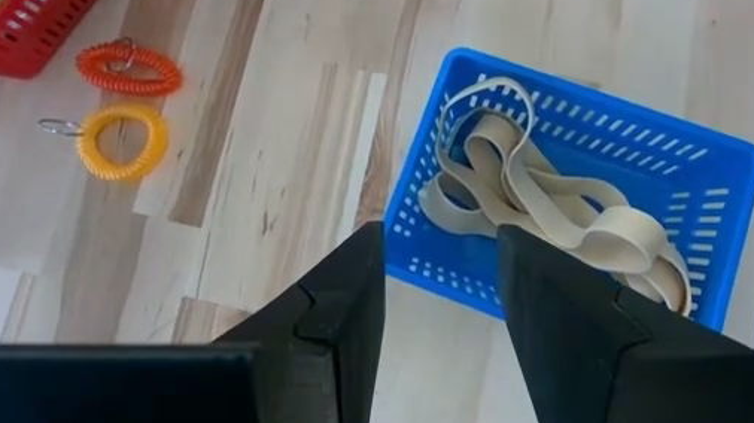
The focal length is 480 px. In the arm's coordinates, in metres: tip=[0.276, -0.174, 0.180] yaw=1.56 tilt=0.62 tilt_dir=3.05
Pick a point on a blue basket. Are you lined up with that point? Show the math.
Blue basket: pixel (717, 170)
Spot straight below the gripper: (404, 274)
Offset right in the image ~ 0.153 m
Offset up in the image ~ 0.049 m
Image right, in the arm's axes = (cos(yaw), sin(yaw)) = (cos(1.56), sin(1.56)) = (0.011, 1.000)
Image up, in the arm's axes = (-sin(yaw), cos(yaw)) = (-1.000, 0.011)
Move = offset right * image right + offset up * image up = 0.153 * (0.011, 1.000) + 0.049 * (-1.000, 0.011) = (-0.047, 0.154) m
Target = tip + move = (0.276, -0.174) + (-0.047, 0.154) = (0.229, -0.020) m
Length of the move = sqrt((-0.047)**2 + 0.154**2) = 0.161 m
Lined up (within 0.02 m)? 0.161 >= 0.02, so no
